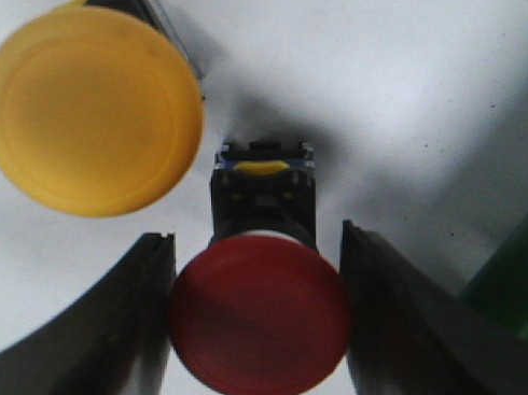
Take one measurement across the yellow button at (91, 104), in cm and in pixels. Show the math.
Actual size: about 3.8 cm
Edge pixels: (91, 6), (91, 215)
Size in pixels = 215 - 6 = 209 px
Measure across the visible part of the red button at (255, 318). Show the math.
Actual size: about 3.6 cm
Edge pixels: (170, 318), (349, 318)
Size in pixels = 349 - 170 = 179 px
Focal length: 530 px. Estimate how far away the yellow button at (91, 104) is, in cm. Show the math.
Depth = focal length * actual size / size in pixels = 530 * 3.8 / 209 = 9.6 cm
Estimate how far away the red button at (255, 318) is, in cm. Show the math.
Depth = focal length * actual size / size in pixels = 530 * 3.6 / 179 = 10.7 cm
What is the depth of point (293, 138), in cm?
17.9
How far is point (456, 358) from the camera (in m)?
0.068
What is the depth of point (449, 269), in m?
0.201
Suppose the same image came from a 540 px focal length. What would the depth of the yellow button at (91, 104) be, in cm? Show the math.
Depth = focal length * actual size / size in pixels = 540 * 3.8 / 209 = 9.8 cm
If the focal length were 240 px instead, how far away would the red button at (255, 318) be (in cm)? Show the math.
Depth = focal length * actual size / size in pixels = 240 * 3.6 / 179 = 4.8 cm
